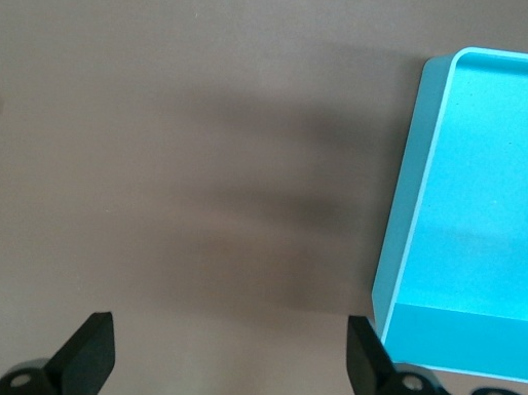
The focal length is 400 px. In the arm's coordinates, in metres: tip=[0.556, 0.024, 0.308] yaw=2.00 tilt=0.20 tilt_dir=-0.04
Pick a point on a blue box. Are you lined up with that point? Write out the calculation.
Blue box: pixel (480, 289)
Going straight down, the gripper lands at: (272, 155)
Gap right in the image ≈ 0.260 m
Gap up in the image ≈ -0.173 m
Image right, in the arm's axes = (cos(yaw), sin(yaw)) = (cos(2.00), sin(2.00)) = (-0.416, 0.909)
Image up, in the arm's axes = (-sin(yaw), cos(yaw)) = (-0.909, -0.416)
Move = gap right × image right + gap up × image up = 0.260 × (-0.416, 0.909) + (-0.173) × (-0.909, -0.416) = (0.049, 0.308) m
Goal = tip + move = (0.556, 0.024) + (0.049, 0.308) = (0.605, 0.332) m
Length of the move = √(0.049² + 0.308²) = 0.312 m
Lined up (within 0.02 m)? 0.312 ≥ 0.02, so no
